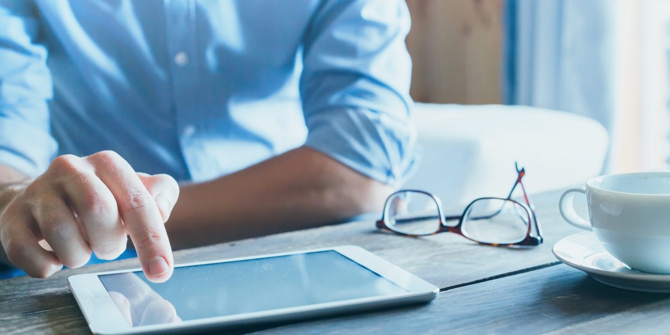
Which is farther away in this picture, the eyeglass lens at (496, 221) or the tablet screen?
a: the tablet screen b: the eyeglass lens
b
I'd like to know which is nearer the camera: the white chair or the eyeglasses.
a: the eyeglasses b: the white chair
a
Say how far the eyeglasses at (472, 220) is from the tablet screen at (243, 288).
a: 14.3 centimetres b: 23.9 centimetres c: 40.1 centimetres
b
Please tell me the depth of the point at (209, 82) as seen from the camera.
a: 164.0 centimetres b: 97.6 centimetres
b
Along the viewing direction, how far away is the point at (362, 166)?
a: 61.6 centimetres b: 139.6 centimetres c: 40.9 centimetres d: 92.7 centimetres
d
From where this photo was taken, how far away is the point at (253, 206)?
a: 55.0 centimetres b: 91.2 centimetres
b
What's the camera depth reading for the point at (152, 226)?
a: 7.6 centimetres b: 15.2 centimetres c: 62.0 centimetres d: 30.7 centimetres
c
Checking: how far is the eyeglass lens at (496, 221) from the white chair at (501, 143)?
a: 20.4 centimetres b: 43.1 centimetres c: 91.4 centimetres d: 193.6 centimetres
b
